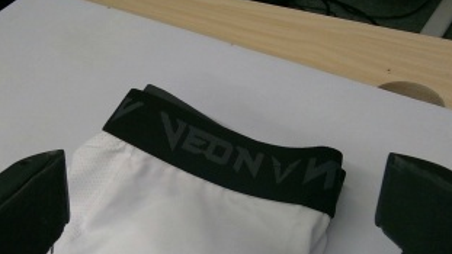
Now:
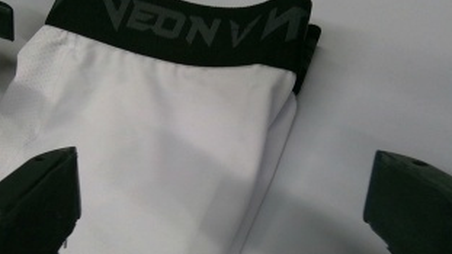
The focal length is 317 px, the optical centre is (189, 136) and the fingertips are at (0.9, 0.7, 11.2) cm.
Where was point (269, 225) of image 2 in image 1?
out of view
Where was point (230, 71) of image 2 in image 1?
[274, 204]
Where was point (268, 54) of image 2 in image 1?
[309, 197]
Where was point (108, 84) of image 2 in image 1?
[159, 195]
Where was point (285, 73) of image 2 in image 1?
[322, 215]
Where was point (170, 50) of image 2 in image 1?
[219, 174]
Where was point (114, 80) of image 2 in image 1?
[165, 192]
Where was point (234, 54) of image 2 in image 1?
[277, 190]
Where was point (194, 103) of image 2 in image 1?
[238, 226]
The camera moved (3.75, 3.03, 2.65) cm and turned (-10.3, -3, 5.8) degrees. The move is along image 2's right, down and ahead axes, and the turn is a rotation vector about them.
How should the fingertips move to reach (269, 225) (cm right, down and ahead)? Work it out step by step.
Match in image 1: out of view, so can't triangulate
Depth by eye ≈ 12.9 cm
Right of the camera = (x - centre x) × depth / focal length = (269 - 189) × 12.9 / 317 = 3.3 cm
Down from the camera = (y - centre y) × depth / focal length = (225 - 136) × 12.9 / 317 = 3.6 cm
From the fingertips = (right, down, depth) - fingertips = (3.3, 3.6, 12.9) - (0.9, 0.7, 11.2) = (2.4, 2.9, 1.7) cm
Between the fingers? no
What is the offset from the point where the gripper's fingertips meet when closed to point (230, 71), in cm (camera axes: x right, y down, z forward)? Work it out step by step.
Match in image 1: (274, 204)
Lens distortion: small
With the camera's turn undone = (274, 204) rotated by (10.3, 3, -5.8) degrees = (294, 137)
Disparity in y = 137 - 71 = 66 px
Pixels from centre = 137 - 136 = 1 px
Depth = (focal length × move down - pixels from centre × move ahead) / disparity = (317 × 3.03 - 1 × 2.65) / 66 = (960.51 - 2.65) / 66 = 957.86 / 66 = 14.5 cm
Right of the camera = (x - centre x) × depth / focal length = (230 - 189) × 14.5 / 317 = 1.9 cm
Down from the camera = (y - centre y) × depth / focal length = (71 - 136) × 14.5 / 317 = -3.0 cm
From the fingertips = (right, down, depth) - fingertips = (1.9, -3.0, 14.5) - (0.9, 0.7, 11.2) = (1.0, -3.7, 3.3) cm
Between the fingers? no
